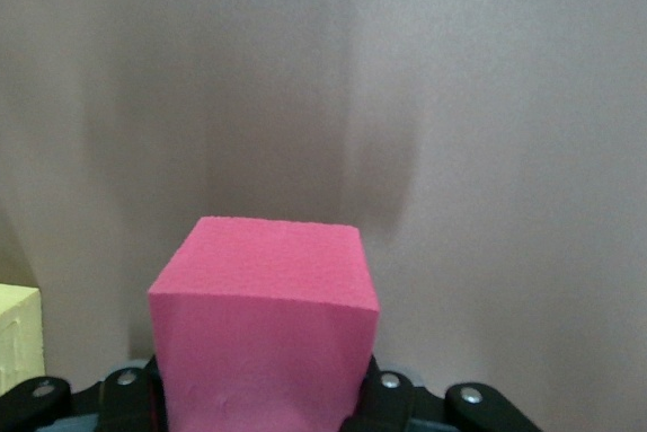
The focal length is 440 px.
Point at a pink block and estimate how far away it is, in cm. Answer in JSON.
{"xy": [265, 306], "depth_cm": 10.8}
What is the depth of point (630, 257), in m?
0.188
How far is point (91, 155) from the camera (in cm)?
20.2
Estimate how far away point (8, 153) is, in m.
0.206
